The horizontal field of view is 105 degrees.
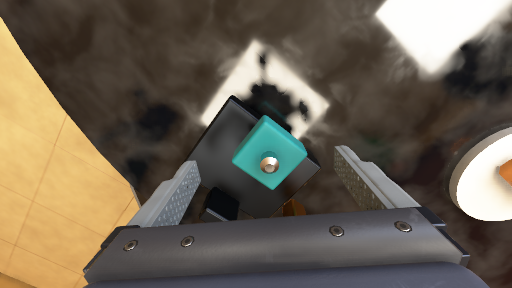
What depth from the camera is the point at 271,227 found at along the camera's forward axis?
0.070 metres

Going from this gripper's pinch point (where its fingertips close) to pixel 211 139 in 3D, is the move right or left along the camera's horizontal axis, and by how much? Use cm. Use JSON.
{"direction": "left", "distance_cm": 5.1}

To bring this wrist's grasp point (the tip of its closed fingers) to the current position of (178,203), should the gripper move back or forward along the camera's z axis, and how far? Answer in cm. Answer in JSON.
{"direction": "back", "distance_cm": 3.7}

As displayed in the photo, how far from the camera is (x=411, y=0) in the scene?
168 mm

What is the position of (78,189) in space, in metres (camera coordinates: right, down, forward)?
(-1.090, 0.279, 1.220)

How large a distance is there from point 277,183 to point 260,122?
0.059 meters

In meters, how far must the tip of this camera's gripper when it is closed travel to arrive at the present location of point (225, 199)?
0.075

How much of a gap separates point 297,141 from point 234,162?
0.201ft

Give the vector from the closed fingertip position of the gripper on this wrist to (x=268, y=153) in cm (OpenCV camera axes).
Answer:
(0.4, -0.8, 0.5)

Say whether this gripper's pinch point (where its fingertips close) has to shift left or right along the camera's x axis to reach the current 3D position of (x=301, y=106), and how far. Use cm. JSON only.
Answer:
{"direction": "right", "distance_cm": 4.0}

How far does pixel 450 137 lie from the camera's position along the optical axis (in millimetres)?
213

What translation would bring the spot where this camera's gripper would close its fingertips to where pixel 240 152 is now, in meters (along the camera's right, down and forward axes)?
(-0.021, -0.009, 0.012)

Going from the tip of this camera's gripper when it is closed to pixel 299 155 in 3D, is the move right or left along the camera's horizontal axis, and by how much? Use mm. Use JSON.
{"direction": "right", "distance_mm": 31}

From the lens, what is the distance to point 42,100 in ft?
3.320

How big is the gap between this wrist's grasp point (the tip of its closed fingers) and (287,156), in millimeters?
24

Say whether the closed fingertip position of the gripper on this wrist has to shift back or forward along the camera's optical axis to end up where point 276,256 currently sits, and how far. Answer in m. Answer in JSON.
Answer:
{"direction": "back", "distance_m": 0.104}

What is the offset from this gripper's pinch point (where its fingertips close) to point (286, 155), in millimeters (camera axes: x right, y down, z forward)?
(20, -6, 11)

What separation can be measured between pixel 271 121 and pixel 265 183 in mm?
58

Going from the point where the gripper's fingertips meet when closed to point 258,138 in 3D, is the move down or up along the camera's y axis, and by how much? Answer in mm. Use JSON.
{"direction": "up", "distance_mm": 21}

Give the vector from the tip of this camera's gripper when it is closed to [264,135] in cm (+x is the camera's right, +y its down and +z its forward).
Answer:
(0.0, -2.4, 0.5)
